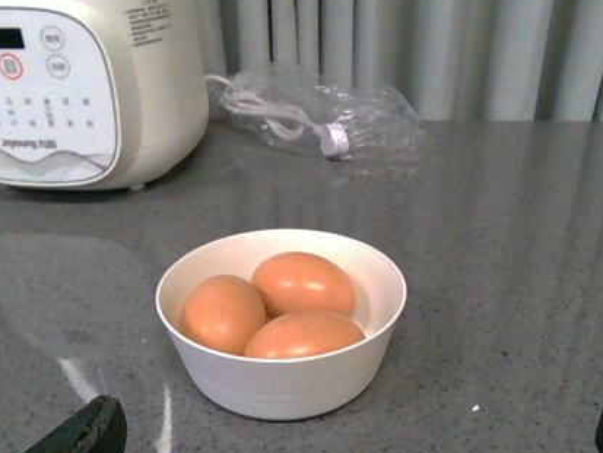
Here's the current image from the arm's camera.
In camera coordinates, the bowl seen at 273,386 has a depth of 23.2cm.
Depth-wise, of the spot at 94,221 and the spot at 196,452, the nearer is the spot at 196,452.
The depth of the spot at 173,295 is 27.7cm.
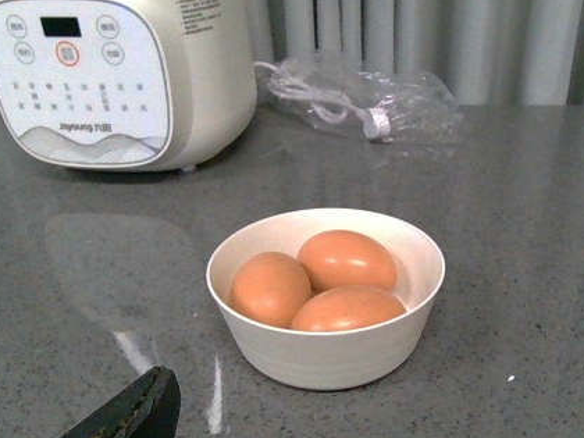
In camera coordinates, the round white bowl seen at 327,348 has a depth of 22.9cm.
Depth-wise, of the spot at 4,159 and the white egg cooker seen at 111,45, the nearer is the white egg cooker seen at 111,45.
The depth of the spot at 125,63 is 44.0cm.
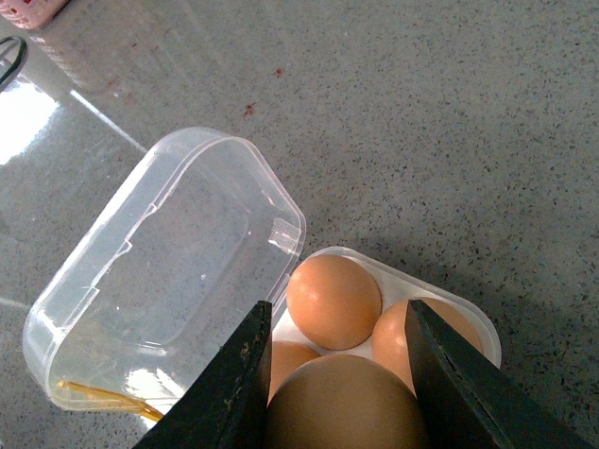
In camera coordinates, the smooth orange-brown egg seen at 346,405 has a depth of 7.6cm.
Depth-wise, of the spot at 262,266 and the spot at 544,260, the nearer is the spot at 544,260.
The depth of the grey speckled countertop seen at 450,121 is 23.4cm.
